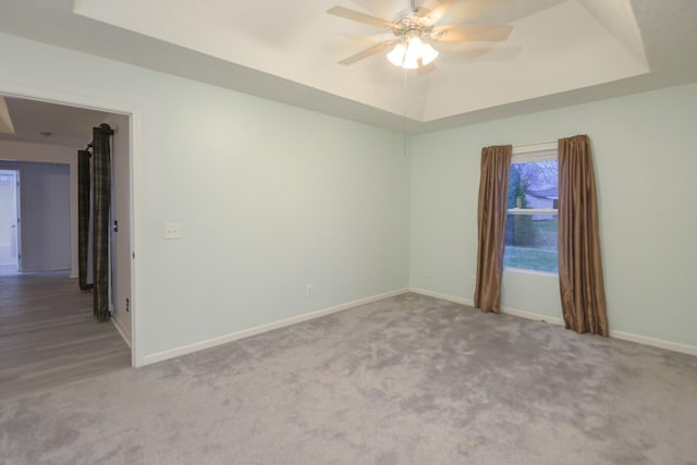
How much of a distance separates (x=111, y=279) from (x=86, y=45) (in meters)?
2.63

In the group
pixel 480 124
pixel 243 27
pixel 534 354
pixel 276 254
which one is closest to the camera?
pixel 243 27

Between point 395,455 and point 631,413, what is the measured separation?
5.13ft

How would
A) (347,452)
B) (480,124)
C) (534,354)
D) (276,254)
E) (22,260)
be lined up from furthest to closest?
1. (22,260)
2. (480,124)
3. (276,254)
4. (534,354)
5. (347,452)

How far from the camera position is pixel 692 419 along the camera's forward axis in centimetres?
214

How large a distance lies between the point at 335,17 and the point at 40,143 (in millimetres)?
6264

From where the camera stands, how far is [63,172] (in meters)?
7.12

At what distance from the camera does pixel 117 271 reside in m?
3.84

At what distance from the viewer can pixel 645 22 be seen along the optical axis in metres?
2.10

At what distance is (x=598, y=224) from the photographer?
3502 mm

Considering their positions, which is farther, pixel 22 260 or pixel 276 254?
pixel 22 260

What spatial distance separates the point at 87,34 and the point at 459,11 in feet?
7.80

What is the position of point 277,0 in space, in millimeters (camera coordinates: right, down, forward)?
(-520, -1690, 2572)

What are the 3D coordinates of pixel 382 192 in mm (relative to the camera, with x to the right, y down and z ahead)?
(462, -543, 4758)

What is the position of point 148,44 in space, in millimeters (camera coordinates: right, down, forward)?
(-1331, -1255, 2352)

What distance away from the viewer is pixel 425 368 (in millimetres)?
2816

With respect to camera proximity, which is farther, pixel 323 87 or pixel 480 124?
pixel 480 124

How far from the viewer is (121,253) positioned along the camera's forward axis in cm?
359

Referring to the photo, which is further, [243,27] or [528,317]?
[528,317]

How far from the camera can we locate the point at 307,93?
3.31m

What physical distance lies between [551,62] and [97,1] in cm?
353

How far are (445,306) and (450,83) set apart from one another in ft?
8.78

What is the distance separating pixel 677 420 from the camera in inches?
83.7
